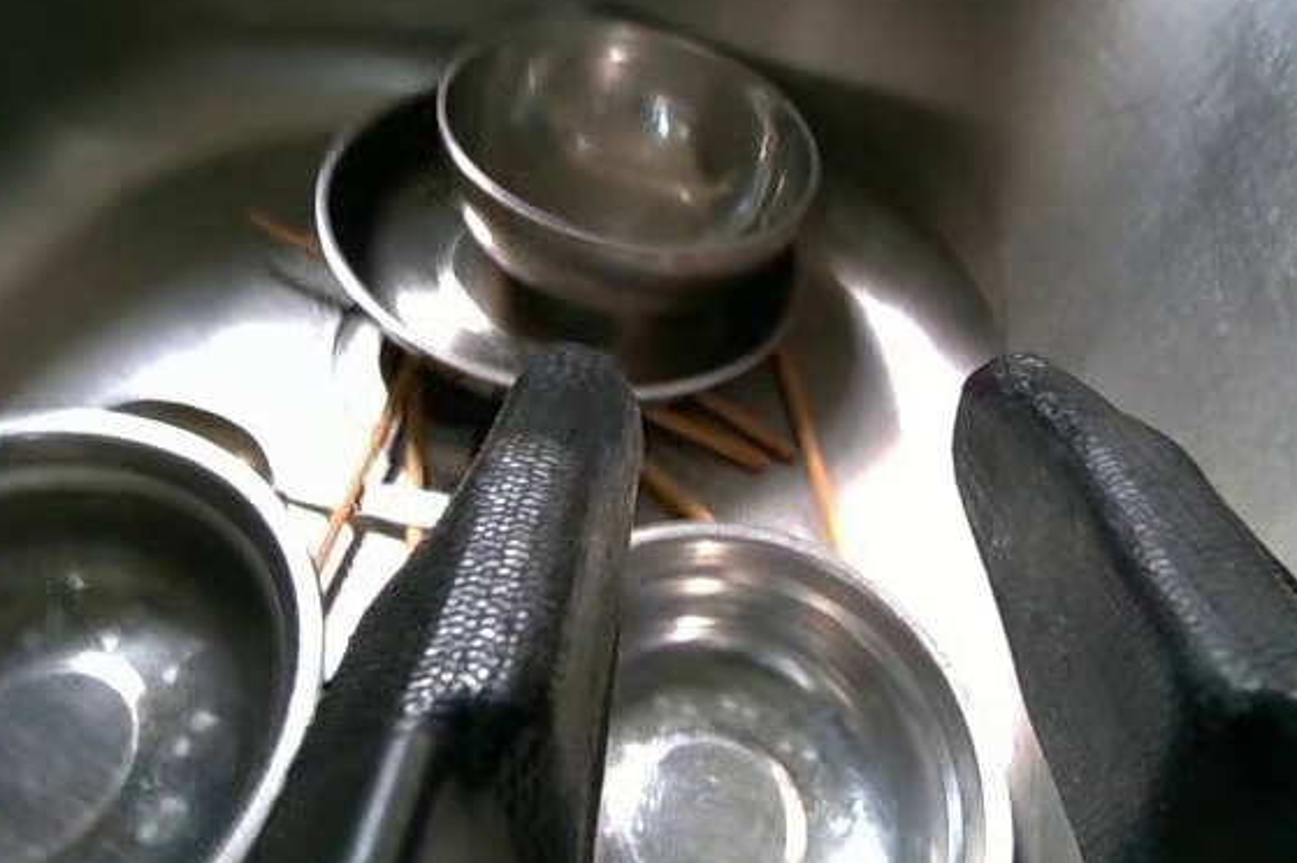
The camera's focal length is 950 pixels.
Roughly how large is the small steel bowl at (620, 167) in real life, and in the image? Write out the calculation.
Actual span: about 14.2 cm
Edge pixels: (440, 107), (796, 226)
Span in pixels = sqrt((796 - 440)^2 + (226 - 107)^2) = 375 px
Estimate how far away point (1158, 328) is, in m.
0.246
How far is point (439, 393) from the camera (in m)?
0.343
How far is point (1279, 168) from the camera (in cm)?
21.5
